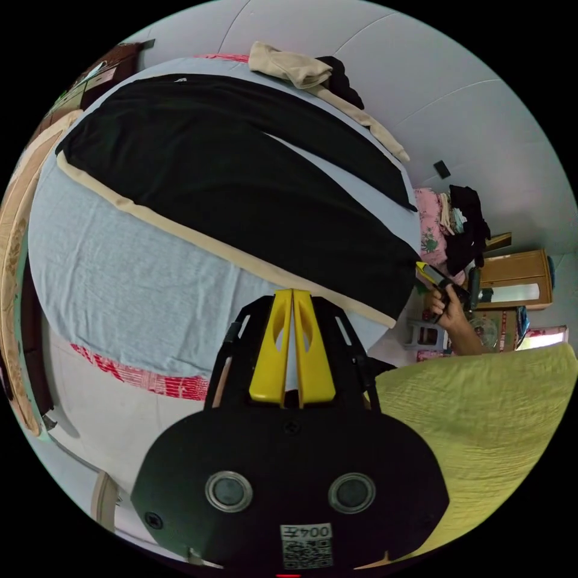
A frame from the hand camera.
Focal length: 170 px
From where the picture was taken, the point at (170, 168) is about 18.8 centimeters away.
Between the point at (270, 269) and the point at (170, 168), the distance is 24.8 centimeters.
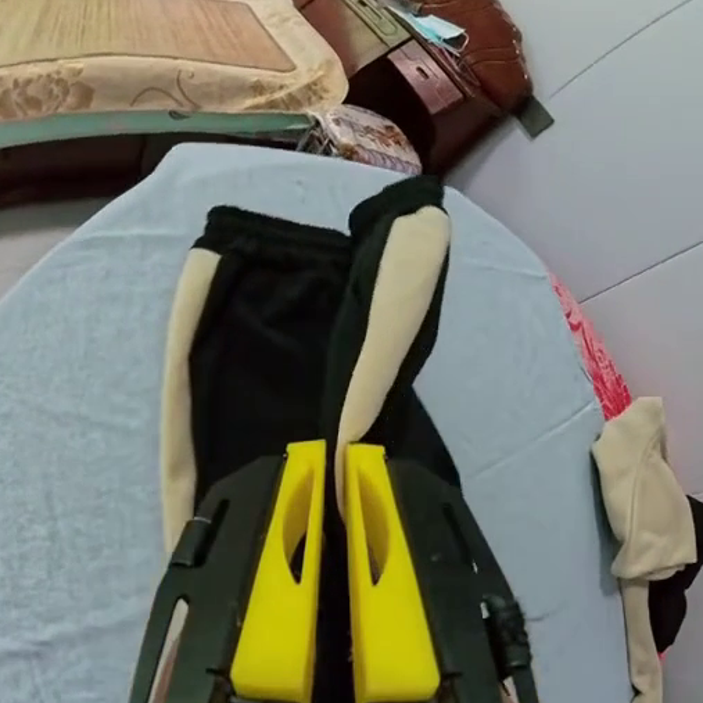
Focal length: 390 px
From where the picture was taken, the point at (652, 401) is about 50.1 centimeters away.
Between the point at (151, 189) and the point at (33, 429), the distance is 23.9 centimeters.
